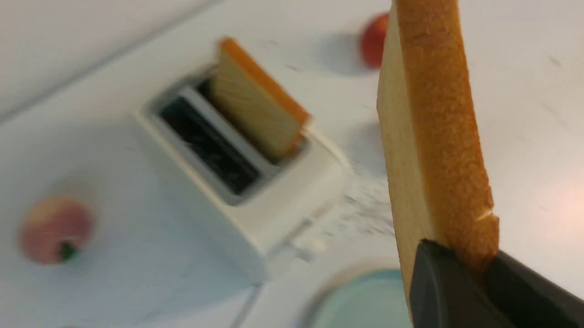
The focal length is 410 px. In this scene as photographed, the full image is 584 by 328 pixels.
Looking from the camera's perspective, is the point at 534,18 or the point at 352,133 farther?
the point at 534,18

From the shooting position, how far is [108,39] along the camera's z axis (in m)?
0.622

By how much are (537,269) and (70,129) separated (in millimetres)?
639

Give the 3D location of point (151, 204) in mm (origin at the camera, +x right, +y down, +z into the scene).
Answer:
(-183, 45, 530)

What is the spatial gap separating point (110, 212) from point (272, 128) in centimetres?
27.6

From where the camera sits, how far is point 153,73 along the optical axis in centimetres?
62.2

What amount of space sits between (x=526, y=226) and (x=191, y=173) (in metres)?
0.422

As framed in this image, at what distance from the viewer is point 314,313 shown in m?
0.477

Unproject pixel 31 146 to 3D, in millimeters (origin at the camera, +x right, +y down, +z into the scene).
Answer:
(-360, -30, 568)

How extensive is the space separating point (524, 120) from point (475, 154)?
1.815 ft

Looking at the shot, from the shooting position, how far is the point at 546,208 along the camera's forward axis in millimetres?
534

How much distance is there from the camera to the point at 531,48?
637 mm

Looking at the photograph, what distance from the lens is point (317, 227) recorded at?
0.370 m

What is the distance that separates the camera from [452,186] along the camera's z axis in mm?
112

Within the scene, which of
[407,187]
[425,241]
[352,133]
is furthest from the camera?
[352,133]

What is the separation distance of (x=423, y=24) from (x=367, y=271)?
1.368 ft

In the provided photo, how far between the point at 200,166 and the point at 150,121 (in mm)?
70

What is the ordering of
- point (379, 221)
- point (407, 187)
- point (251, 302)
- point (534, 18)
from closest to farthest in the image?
1. point (407, 187)
2. point (251, 302)
3. point (379, 221)
4. point (534, 18)

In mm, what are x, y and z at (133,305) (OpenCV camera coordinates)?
(-184, 157, 476)

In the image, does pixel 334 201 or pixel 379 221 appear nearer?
pixel 334 201

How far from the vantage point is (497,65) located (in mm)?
625

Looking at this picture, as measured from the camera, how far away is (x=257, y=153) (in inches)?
15.05

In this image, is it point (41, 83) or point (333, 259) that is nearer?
point (333, 259)
